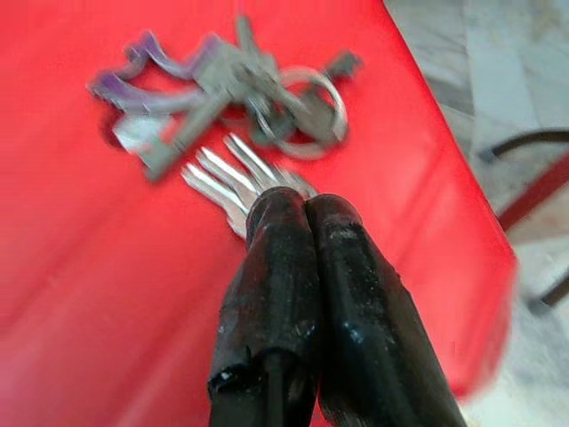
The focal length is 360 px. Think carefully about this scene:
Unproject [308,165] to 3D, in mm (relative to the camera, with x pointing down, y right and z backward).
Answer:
(-16, 10, -136)

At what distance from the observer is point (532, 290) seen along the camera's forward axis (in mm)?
563

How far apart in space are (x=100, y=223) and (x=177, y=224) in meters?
0.028

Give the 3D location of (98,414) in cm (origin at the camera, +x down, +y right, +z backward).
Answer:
(6.1, -5.4, -10.3)

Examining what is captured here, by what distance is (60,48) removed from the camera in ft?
0.551

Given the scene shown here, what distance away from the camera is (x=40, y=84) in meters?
0.158

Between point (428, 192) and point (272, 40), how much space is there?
101 mm

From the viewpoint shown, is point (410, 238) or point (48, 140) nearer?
point (410, 238)

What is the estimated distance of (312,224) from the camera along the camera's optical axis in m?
0.079

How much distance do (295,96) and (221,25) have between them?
0.066 metres

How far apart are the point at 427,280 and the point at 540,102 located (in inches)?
32.37

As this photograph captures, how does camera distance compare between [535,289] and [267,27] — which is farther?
[535,289]

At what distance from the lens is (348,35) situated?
0.553ft

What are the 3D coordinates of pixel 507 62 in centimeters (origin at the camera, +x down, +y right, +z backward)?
(-31.4, 49.1, -76.6)

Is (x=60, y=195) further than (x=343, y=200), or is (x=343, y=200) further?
(x=60, y=195)

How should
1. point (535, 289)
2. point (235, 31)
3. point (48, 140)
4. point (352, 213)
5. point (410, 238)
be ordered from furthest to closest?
point (535, 289), point (235, 31), point (48, 140), point (410, 238), point (352, 213)

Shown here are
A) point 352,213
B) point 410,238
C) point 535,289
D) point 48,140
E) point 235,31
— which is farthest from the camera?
point 535,289

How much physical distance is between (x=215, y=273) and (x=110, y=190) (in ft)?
0.174

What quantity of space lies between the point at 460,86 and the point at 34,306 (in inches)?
32.56

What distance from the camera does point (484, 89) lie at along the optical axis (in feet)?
2.432

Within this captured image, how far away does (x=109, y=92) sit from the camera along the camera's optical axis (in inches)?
5.89

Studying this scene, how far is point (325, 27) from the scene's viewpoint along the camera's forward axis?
0.171 meters

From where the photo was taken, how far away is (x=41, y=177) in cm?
13.7
